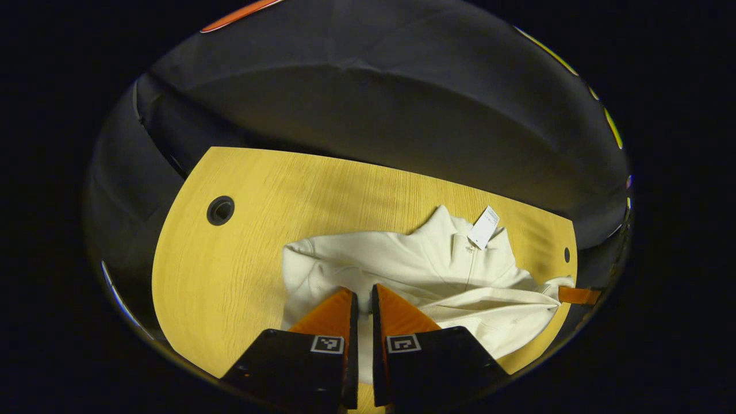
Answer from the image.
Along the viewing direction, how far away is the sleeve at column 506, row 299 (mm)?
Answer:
204
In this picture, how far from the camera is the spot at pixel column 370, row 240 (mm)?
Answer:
240
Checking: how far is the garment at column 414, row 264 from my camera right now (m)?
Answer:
0.235
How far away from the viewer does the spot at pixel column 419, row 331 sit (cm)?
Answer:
7.6
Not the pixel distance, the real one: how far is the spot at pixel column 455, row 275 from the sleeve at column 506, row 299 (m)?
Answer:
0.117
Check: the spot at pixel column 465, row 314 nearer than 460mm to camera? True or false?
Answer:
True.
